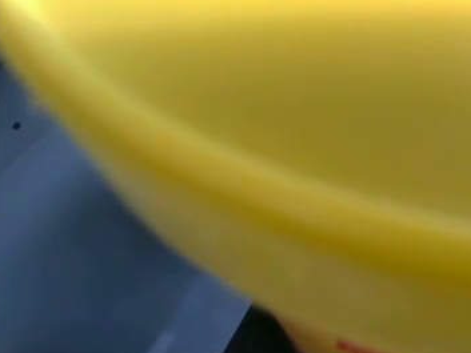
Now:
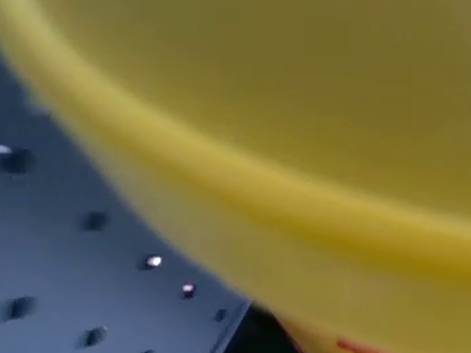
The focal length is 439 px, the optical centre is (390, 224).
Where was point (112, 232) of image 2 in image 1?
out of view
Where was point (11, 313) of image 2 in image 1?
out of view
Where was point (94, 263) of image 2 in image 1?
out of view
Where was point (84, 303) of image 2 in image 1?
out of view
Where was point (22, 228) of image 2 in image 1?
out of view
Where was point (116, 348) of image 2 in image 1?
out of view
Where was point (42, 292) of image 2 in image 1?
out of view
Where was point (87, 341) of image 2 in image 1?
out of view
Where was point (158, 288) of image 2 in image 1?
out of view
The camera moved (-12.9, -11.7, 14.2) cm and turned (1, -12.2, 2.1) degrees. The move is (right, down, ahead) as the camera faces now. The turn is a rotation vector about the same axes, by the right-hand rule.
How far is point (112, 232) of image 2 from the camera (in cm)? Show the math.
In image 1: out of view, so can't triangulate
Depth ~ 11.2 cm
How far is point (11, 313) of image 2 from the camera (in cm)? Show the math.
In image 1: out of view, so can't triangulate
Depth ~ 9.4 cm
